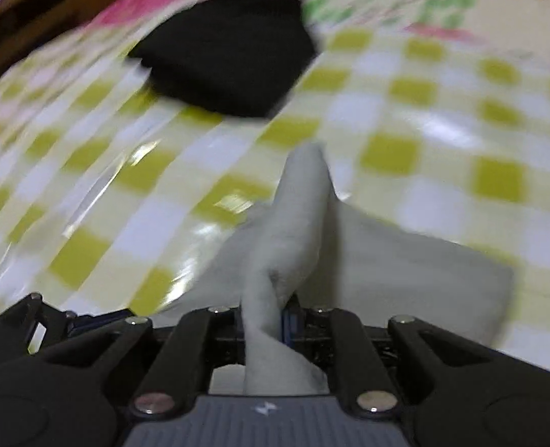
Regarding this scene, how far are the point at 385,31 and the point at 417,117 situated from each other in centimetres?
22.0

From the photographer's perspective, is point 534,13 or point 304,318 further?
point 534,13

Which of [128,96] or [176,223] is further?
[128,96]

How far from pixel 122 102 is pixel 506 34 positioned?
618 millimetres

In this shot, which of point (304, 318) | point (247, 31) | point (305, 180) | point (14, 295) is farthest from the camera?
point (247, 31)

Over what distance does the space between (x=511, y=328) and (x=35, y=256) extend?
423 mm

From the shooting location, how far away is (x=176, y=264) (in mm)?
295

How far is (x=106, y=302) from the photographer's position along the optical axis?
0.928 feet

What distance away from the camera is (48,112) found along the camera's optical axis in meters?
0.50

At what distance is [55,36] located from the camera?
1.14 meters

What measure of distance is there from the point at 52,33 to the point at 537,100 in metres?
1.50

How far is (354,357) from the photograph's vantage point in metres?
0.07

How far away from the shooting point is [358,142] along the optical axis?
0.37 m

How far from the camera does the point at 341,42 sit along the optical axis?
50.5cm

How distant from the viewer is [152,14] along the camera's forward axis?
0.73 metres

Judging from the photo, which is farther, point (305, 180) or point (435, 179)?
point (435, 179)

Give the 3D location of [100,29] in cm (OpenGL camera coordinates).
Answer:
(-43.5, 47.9, -77.9)

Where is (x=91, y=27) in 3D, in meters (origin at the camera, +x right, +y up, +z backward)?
(-0.486, 0.516, -0.819)

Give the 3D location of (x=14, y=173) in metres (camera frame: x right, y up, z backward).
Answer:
(-0.360, 0.064, -0.431)

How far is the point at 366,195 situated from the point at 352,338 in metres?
0.25

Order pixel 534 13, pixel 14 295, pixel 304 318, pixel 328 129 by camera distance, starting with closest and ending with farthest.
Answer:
1. pixel 304 318
2. pixel 14 295
3. pixel 328 129
4. pixel 534 13

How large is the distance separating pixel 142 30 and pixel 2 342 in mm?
633

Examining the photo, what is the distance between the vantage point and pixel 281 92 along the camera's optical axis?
430mm
